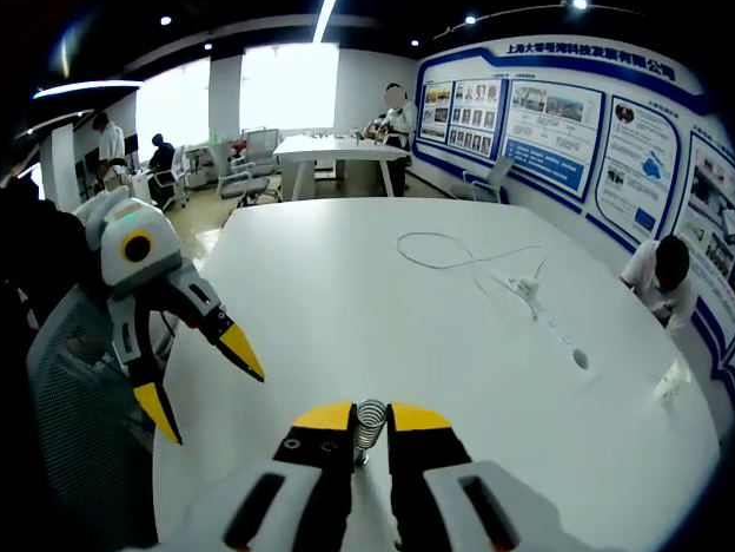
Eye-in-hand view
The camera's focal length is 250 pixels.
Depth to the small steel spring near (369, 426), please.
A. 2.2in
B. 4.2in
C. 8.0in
B. 4.2in
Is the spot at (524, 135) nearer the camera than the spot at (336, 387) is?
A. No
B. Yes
A. No
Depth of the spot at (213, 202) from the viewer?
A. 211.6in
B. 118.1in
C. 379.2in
B. 118.1in
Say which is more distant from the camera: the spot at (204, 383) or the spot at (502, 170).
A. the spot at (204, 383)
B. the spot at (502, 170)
B. the spot at (502, 170)
